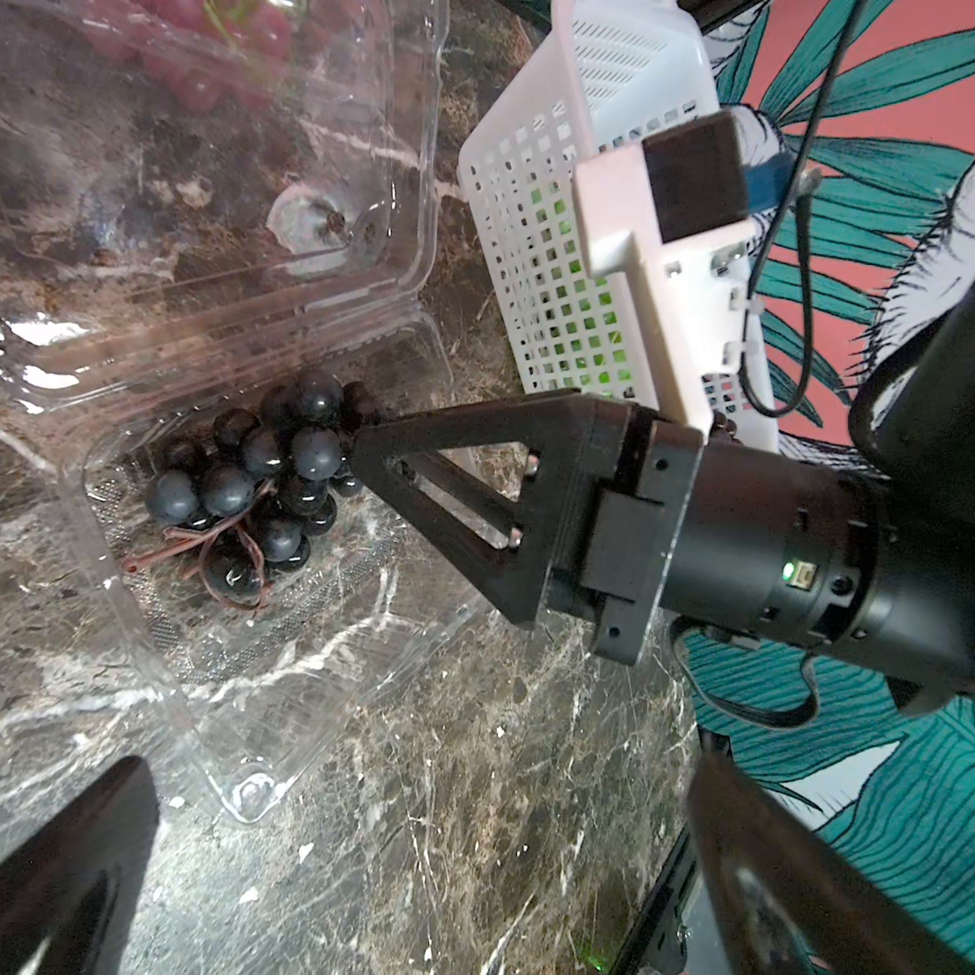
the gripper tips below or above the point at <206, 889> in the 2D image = above
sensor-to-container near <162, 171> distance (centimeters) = 22.7
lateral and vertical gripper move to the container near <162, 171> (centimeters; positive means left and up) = [10.5, 9.0]
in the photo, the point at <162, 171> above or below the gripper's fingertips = above
